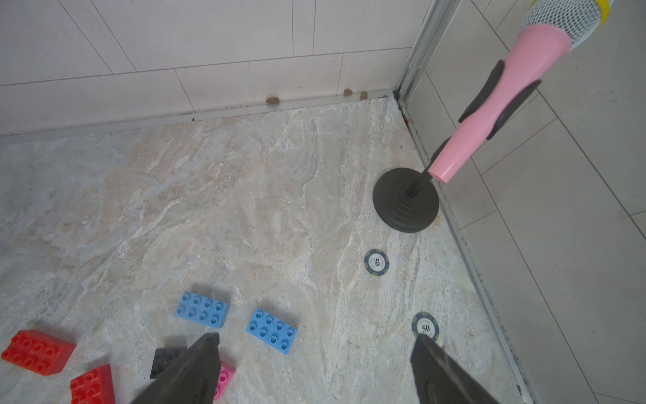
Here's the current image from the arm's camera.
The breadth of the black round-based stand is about 11 centimeters.
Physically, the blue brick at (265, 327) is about 6 centimeters in length.
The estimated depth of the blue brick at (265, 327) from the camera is 31 centimeters.
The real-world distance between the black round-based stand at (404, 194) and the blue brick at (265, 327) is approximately 29 centimeters.
